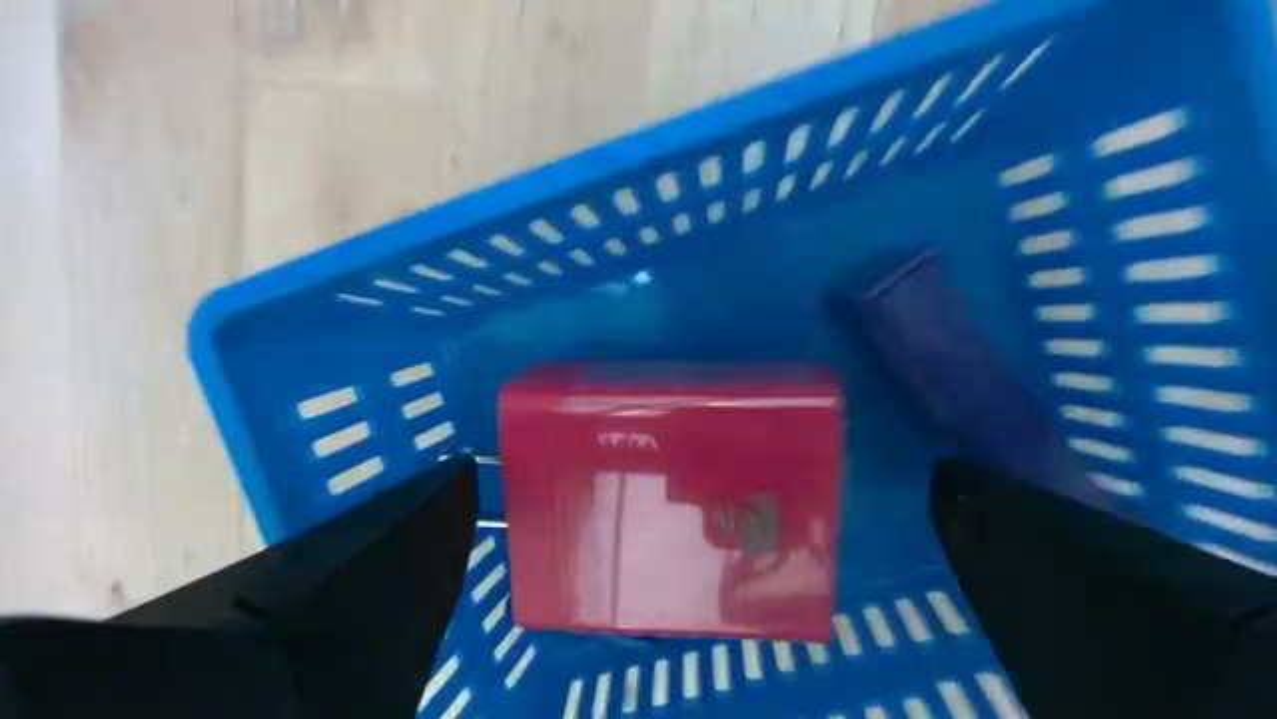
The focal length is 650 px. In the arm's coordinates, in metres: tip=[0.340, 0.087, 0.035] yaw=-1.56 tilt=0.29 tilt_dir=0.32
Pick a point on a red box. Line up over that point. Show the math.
Red box: pixel (671, 460)
Going straight down, the gripper lands at: (703, 474)
Gap right in the picture ≈ -0.006 m
Gap up in the picture ≈ 0.002 m
Picture right, in the arm's axes = (cos(yaw), sin(yaw)) = (cos(-1.56), sin(-1.56)) = (0.011, -1.000)
Picture up, in the arm's axes = (-sin(yaw), cos(yaw)) = (1.000, 0.011)
Move = gap right × picture right + gap up × picture up = -0.006 × (0.011, -1.000) + 0.002 × (1.000, 0.011) = (0.002, 0.006) m
Goal = tip + move = (0.340, 0.087) + (0.002, 0.006) = (0.342, 0.093) m
Length of the move = √(0.002² + 0.006²) = 0.006 m
Lined up to begin with (within 0.02 m)? 0.006 < 0.02, so yes
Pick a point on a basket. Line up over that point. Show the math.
Basket: pixel (1040, 138)
Going straight down, the gripper lands at: (703, 474)
Gap right in the picture ≈ 0.066 m
Gap up in the picture ≈ 0.061 m
Picture right, in the arm's axes = (cos(yaw), sin(yaw)) = (cos(-1.56), sin(-1.56)) = (0.011, -1.000)
Picture up, in the arm's axes = (-sin(yaw), cos(yaw)) = (1.000, 0.011)
Move = gap right × picture right + gap up × picture up = 0.066 × (0.011, -1.000) + 0.061 × (1.000, 0.011) = (0.062, -0.065) m
Goal = tip + move = (0.340, 0.087) + (0.062, -0.065) = (0.402, 0.022) m
Length of the move = √(0.062² + (-0.065)²) = 0.090 m
Lined up to begin with (within 0.02 m)? 0.090 ≥ 0.02, so no
